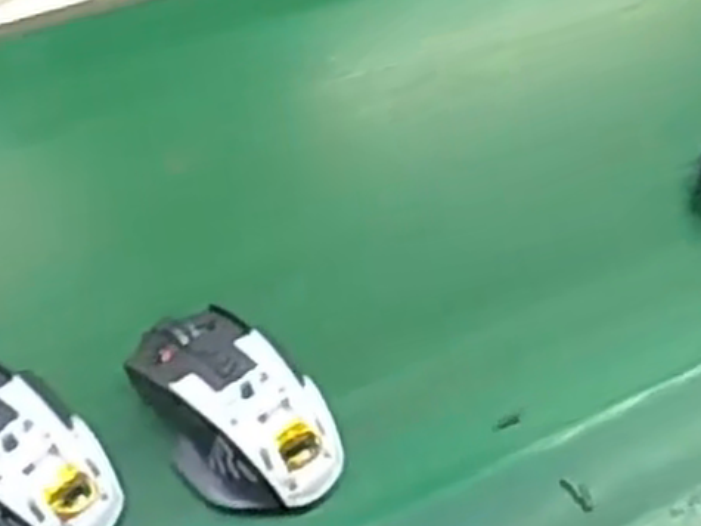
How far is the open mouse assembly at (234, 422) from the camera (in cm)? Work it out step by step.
Opposite edges: (187, 314), (292, 512)
Real span: about 10.6 cm
Span in the image = sqrt((292 - 187)^2 + (512 - 314)^2) = 224 px
Focal length: about 1150 px
Depth = focal length * real span / span in the image = 1150 * 10.6 / 224 = 54.4 cm
